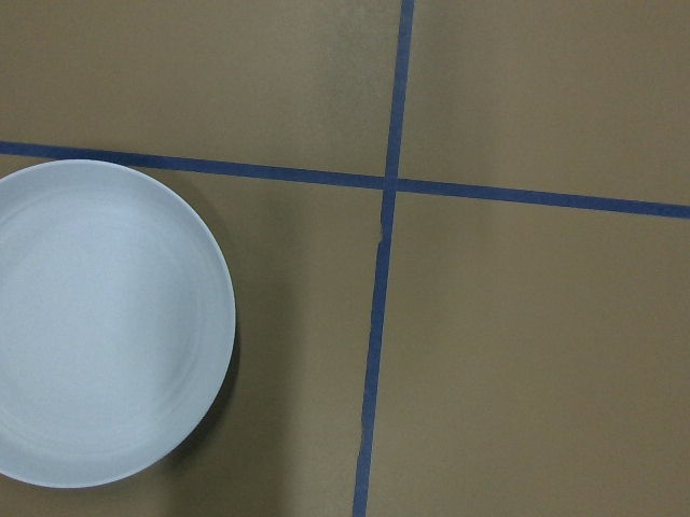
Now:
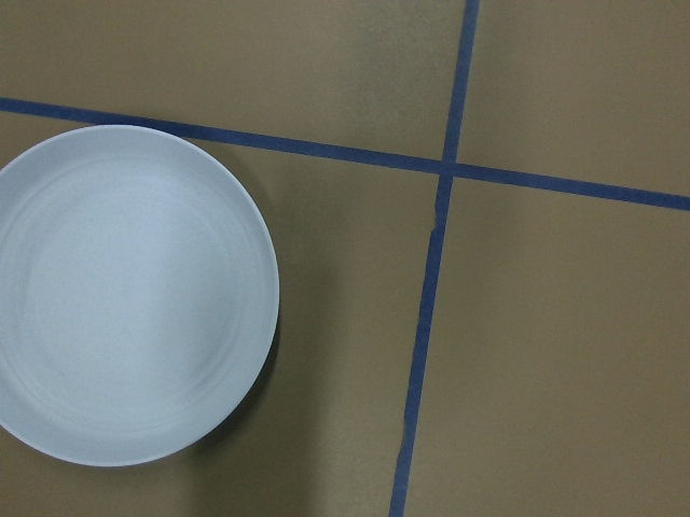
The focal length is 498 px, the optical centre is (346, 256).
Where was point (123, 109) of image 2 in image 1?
[78, 143]
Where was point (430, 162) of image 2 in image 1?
[374, 178]
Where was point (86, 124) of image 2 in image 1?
[43, 159]
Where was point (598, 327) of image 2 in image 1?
[538, 325]
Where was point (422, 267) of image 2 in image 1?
[371, 278]
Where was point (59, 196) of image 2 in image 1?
[20, 230]
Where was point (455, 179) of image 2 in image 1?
[397, 193]
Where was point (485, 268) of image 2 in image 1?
[431, 276]
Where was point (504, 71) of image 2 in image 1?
[437, 90]
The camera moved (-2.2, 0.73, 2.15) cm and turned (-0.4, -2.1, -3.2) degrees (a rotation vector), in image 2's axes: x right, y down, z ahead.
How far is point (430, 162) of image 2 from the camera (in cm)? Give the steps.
Match in image 1: (374, 178)
Lens distortion: small
Corrected for the turn = (374, 178) rotated by (0.4, 2.1, 3.2) degrees = (397, 176)
Parallax in x = 397 - 430 = -33 px
Pixels from centre = 397 - 346 = 51 px
Depth = (focal length · move right - pixels from centre · move ahead) / parallax = (498 · (-2.2) - 51 · 2.15) / (-33) = (-1095.6 - 109.65) / (-33) = -1205.25 / (-33) = 36.5 cm
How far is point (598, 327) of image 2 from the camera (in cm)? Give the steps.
Match in image 1: (538, 325)
Lens distortion: small
Corrected for the turn = (538, 325) rotated by (0.4, 2.1, 3.2) degrees = (555, 334)
Parallax in x = 555 - 598 = -43 px
Pixels from centre = 555 - 346 = 209 px
Depth = (focal length · move right - pixels from centre · move ahead) / parallax = (498 · (-2.2) - 209 · 2.15) / (-43) = (-1095.6 - 449.35) / (-43) = -1544.95 / (-43) = 35.9 cm
